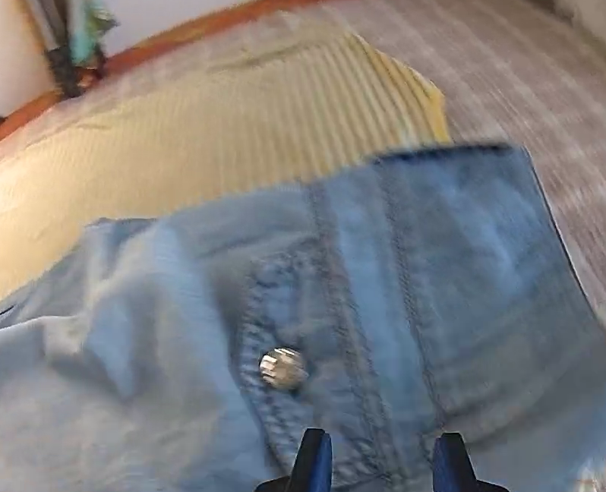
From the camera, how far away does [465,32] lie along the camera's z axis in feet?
1.370

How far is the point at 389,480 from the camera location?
0.551ft

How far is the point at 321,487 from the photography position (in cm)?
8.9

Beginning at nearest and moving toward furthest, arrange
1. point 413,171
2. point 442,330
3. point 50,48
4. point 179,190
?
point 442,330
point 413,171
point 179,190
point 50,48

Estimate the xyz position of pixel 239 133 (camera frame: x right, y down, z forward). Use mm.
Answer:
(-53, -93, 374)

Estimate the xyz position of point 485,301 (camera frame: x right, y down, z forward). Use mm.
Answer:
(85, 25, 205)

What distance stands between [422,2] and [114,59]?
39.5cm

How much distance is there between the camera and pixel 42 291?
0.297 m

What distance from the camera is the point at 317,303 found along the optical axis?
0.722 ft

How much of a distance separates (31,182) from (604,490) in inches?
21.37

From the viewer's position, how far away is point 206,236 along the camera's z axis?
262mm

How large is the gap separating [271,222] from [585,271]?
0.613ft

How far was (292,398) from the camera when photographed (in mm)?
198

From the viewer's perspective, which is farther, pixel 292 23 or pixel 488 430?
pixel 292 23

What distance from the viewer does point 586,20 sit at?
1.246 feet

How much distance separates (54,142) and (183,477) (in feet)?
1.404

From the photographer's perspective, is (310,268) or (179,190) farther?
(179,190)

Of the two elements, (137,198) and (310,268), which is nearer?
(310,268)

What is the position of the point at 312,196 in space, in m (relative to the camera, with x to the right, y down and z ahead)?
(0.005, -0.028, 0.264)

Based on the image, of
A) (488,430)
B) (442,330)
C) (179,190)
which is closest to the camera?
(488,430)

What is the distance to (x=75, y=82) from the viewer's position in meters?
0.497

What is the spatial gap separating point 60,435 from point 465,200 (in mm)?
254
